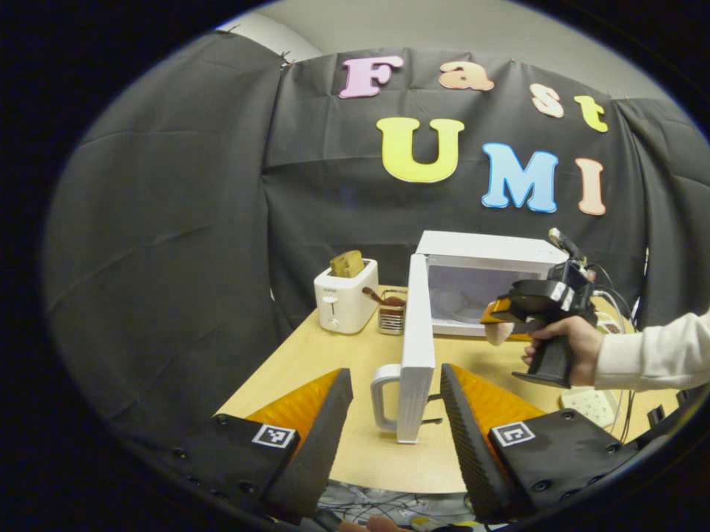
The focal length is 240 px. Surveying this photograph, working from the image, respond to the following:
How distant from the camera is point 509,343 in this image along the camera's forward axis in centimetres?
48.3

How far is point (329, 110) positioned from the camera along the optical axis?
0.812m

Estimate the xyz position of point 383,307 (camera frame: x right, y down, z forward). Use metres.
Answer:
(0.071, 0.119, 0.591)

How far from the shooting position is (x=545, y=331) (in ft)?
0.756

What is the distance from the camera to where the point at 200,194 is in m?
0.660

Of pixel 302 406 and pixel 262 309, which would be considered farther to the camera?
pixel 262 309

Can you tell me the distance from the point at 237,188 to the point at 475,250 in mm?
866

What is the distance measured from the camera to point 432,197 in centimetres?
85.1

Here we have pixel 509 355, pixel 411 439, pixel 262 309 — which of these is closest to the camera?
pixel 411 439

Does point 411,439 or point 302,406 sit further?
point 411,439

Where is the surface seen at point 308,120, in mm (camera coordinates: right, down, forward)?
(-233, -712, 837)

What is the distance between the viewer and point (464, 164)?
2.558 ft

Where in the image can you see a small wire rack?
[390, 314]

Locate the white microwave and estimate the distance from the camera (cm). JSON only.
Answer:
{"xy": [489, 255], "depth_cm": 46.5}

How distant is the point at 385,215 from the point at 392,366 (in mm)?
765

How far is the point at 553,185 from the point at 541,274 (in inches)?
26.08

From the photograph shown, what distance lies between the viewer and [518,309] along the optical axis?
10.92 inches

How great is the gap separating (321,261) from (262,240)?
281 mm

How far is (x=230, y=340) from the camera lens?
32.11 inches

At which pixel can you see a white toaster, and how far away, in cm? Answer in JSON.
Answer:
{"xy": [345, 299], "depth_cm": 58.8}

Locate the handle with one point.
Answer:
(384,395)
